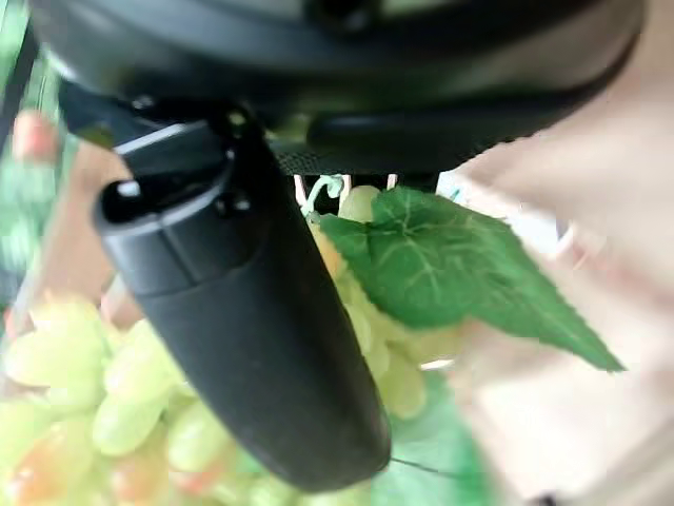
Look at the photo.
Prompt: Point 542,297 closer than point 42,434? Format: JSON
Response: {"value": false}

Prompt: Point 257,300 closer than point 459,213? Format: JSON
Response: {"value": true}

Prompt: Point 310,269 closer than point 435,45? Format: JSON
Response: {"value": false}

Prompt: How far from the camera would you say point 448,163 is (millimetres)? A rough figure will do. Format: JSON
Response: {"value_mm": 70}

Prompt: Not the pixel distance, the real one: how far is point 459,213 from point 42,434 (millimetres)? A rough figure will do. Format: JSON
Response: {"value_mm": 134}

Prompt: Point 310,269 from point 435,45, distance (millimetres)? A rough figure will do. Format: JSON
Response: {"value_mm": 41}

